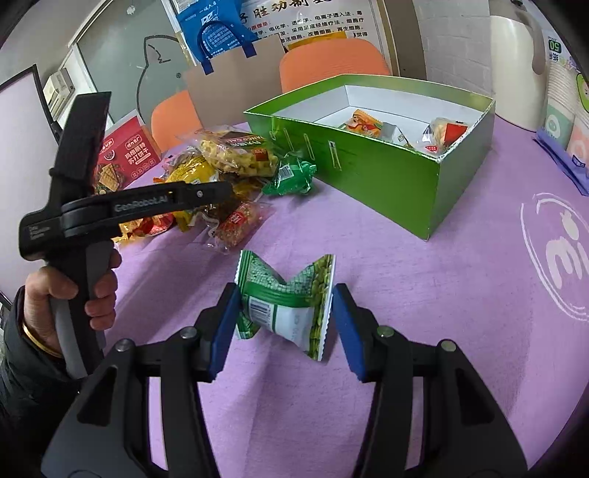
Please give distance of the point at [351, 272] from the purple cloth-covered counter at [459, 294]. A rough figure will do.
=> about 3 in
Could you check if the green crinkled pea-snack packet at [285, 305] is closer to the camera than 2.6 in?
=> nope
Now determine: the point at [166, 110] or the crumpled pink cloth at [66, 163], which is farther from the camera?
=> crumpled pink cloth not found
